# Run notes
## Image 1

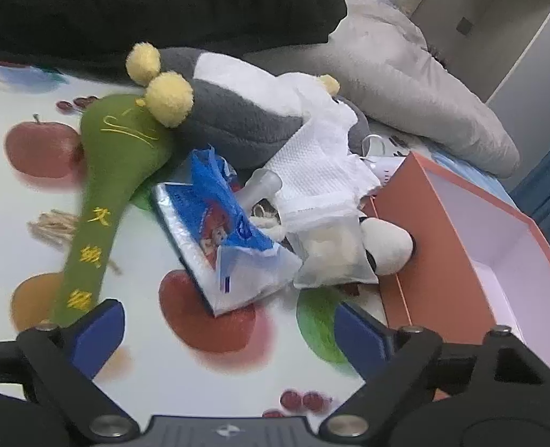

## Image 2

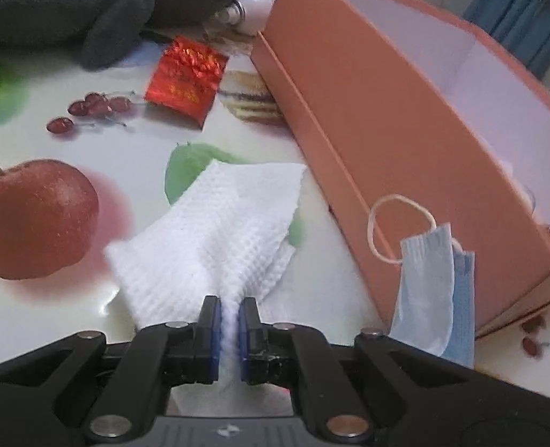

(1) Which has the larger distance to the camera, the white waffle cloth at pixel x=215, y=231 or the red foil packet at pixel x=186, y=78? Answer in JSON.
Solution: {"result": "red foil packet"}
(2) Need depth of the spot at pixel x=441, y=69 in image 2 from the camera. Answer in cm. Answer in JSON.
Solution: {"result_cm": 49.6}
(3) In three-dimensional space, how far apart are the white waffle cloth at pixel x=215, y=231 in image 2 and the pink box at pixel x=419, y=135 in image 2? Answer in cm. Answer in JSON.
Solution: {"result_cm": 12.6}
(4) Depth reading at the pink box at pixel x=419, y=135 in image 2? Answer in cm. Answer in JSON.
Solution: {"result_cm": 21.5}
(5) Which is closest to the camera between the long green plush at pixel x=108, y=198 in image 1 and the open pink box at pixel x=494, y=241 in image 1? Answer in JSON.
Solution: {"result": "long green plush"}
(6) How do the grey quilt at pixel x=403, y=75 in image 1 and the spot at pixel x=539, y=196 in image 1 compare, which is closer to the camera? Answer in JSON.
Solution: {"result": "grey quilt at pixel x=403, y=75 in image 1"}
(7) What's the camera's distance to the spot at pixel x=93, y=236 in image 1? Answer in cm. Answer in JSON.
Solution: {"result_cm": 27.3}
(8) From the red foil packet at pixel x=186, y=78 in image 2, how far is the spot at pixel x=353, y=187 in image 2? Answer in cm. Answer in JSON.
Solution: {"result_cm": 15.9}
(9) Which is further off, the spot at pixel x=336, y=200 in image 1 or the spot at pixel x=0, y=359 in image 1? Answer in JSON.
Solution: {"result": "spot at pixel x=336, y=200 in image 1"}
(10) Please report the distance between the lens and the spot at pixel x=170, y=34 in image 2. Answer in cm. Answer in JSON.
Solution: {"result_cm": 37.0}
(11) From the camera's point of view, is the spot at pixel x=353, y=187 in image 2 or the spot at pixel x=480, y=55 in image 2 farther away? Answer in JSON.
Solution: {"result": "spot at pixel x=480, y=55 in image 2"}
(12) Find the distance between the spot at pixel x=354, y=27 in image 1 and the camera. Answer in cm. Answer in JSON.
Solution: {"result_cm": 99.3}
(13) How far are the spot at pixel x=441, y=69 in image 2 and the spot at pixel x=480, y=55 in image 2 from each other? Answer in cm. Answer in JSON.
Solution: {"result_cm": 6.1}
